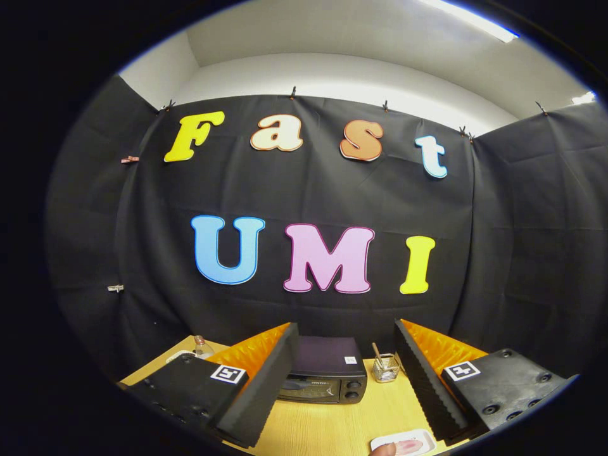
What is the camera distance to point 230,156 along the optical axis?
89.8 cm

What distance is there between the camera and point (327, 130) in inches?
36.46

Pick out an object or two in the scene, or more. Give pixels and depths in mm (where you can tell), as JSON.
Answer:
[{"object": "toaster oven", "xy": [324, 373], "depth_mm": 383}, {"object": "wooden table", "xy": [342, 424]}]

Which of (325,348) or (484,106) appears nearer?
(325,348)

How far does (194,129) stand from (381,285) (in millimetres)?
1354

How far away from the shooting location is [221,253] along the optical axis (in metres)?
0.827

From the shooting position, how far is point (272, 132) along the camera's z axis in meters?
0.928

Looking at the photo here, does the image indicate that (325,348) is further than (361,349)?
No

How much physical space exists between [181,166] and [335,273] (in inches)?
37.82

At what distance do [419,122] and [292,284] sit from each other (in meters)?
1.236

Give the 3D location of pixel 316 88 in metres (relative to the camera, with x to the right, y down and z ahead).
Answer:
(0.018, -1.007, 1.031)

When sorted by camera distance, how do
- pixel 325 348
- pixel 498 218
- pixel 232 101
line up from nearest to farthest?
pixel 325 348 < pixel 498 218 < pixel 232 101

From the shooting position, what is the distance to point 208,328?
2.559 ft

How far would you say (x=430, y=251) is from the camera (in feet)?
2.728

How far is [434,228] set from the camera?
0.850 meters

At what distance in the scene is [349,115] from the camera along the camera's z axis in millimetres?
957

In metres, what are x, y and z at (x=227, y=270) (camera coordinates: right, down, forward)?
(-0.327, 0.197, 0.816)

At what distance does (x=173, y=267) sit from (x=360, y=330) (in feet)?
2.975
